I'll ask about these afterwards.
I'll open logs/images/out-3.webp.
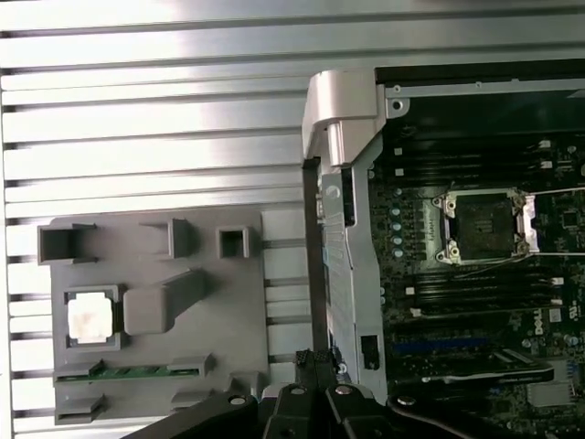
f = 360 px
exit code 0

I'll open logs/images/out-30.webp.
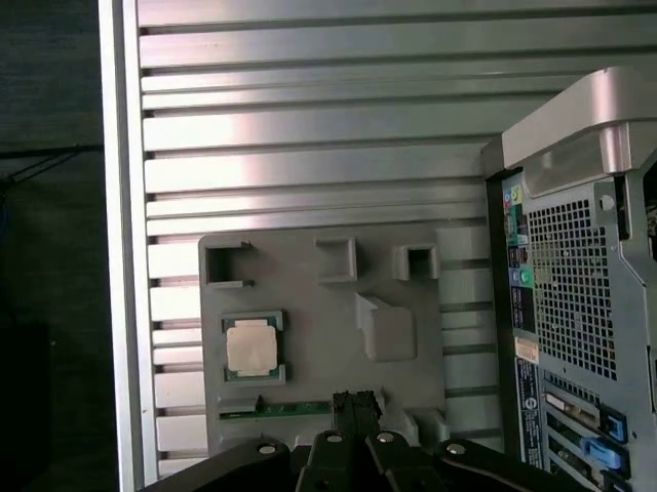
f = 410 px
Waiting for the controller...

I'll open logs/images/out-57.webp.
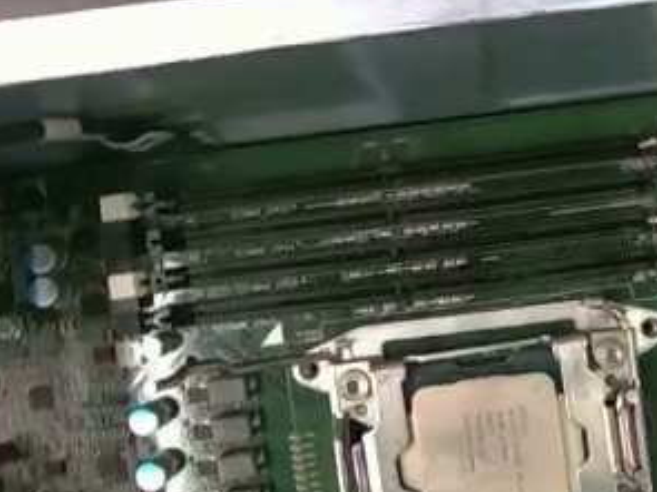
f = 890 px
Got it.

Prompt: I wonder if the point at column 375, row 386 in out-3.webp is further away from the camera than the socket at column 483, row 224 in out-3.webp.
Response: no

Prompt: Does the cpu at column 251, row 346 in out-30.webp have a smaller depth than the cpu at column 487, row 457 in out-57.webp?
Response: no

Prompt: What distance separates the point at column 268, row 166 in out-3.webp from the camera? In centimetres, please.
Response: 38.3 centimetres

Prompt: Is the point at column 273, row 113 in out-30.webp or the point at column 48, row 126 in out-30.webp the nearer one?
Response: the point at column 273, row 113 in out-30.webp

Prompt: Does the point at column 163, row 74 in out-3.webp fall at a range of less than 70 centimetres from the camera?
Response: yes

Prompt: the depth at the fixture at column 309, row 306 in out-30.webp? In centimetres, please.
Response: 37.1 centimetres

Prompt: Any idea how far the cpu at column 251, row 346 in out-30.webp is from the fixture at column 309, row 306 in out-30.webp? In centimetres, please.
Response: 6.2 centimetres

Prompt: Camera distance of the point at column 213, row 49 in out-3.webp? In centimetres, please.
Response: 38.6 centimetres

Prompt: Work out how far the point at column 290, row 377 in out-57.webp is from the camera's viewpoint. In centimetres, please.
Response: 24.8 centimetres

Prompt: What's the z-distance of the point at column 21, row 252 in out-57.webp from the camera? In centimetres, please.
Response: 25.9 centimetres

